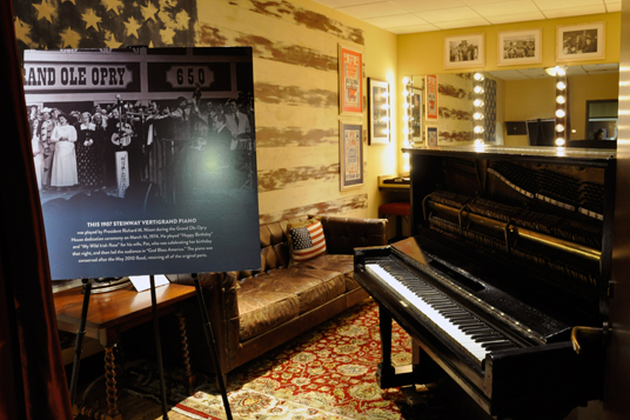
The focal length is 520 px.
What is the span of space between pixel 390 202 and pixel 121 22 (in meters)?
4.37

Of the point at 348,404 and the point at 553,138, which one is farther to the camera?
the point at 553,138

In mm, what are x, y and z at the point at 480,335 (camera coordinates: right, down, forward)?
(581, 442, 1829)

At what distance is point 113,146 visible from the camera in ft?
6.43

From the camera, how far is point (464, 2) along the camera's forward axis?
533 cm

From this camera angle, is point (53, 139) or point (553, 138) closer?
point (53, 139)

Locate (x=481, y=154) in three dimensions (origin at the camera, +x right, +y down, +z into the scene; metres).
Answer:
(0.67, -0.22, 2.09)

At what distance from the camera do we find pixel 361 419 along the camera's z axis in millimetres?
2761

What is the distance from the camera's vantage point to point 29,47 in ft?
9.01

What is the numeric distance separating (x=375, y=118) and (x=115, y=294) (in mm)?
4325

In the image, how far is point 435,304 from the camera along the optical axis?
2161 mm

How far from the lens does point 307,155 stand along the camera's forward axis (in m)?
5.17

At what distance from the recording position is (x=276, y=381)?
3.20m

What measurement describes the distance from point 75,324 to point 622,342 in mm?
2393

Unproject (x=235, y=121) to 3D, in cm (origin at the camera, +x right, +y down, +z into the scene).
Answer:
(-30, -34, 196)

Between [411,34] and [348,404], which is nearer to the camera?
[348,404]

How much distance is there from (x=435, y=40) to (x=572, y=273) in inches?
215

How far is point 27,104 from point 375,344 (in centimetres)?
275

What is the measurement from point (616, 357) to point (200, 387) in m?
2.52

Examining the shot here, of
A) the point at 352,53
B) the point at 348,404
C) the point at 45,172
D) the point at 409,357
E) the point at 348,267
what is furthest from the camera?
the point at 352,53

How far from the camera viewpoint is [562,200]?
197 centimetres

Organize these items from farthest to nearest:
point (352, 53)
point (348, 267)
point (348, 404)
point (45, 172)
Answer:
point (352, 53)
point (348, 267)
point (348, 404)
point (45, 172)

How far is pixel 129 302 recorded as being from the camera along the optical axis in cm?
278
